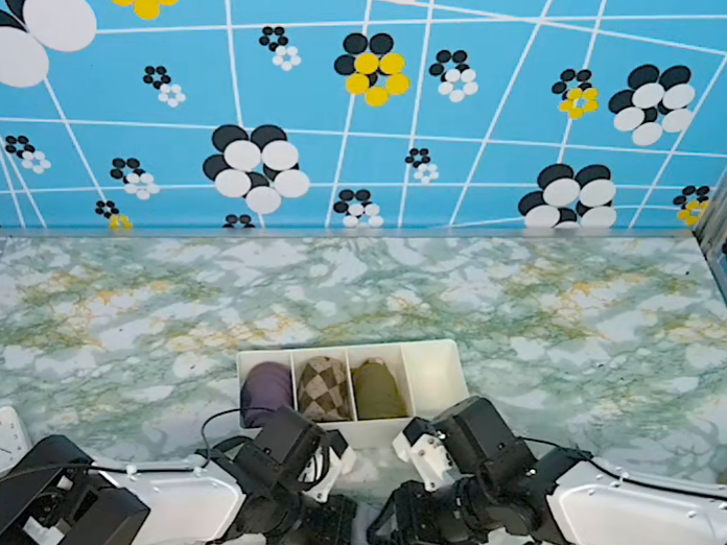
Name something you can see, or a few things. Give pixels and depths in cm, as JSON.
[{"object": "purple rolled sock", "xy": [268, 388], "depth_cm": 98.2}, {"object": "brown argyle rolled sock", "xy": [323, 381], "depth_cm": 98.2}]
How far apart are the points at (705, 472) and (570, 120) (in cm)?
51.3
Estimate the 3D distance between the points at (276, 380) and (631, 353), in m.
0.506
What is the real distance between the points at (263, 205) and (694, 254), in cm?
67.7
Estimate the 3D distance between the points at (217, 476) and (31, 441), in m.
0.420
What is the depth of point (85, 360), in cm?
108.0
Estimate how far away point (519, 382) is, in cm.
105.0
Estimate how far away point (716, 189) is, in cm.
119.3
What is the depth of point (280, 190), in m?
1.211
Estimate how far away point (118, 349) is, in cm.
109.4
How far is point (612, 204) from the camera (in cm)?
122.8
